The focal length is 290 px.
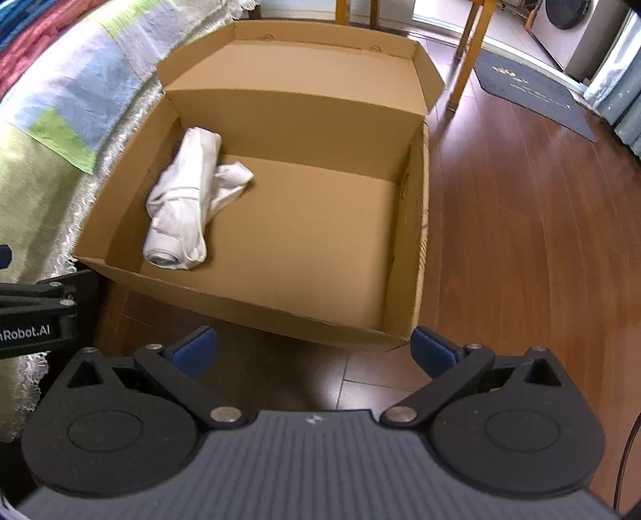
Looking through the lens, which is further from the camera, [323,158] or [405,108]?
[323,158]

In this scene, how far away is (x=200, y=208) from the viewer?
0.906ft

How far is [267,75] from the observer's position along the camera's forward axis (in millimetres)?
291

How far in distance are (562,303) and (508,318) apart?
0.149 m

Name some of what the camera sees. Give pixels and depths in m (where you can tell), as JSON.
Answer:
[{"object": "washing machine", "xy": [572, 24]}, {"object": "wooden table", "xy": [468, 52]}, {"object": "dark wooden floor", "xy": [521, 248], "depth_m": 0.460}, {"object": "dark blue mat", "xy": [533, 95], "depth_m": 0.673}]

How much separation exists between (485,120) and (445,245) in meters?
0.400

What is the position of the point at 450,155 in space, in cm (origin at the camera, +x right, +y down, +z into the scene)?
(27.8, -21.7, 54.0)

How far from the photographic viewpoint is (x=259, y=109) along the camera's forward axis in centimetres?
29.6

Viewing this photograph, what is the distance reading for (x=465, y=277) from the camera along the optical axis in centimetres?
44.6

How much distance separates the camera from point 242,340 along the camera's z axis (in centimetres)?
43.4

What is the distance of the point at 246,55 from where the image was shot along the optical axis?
334 mm

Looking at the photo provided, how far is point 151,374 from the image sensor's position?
6.7 cm

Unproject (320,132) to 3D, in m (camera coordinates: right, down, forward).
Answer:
(0.007, -0.145, 0.313)

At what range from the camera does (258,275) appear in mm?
304

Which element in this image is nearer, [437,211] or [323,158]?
[323,158]

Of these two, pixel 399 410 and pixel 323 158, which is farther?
pixel 323 158

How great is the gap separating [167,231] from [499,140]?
70.4 centimetres

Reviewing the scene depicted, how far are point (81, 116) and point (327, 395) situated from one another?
0.545 meters
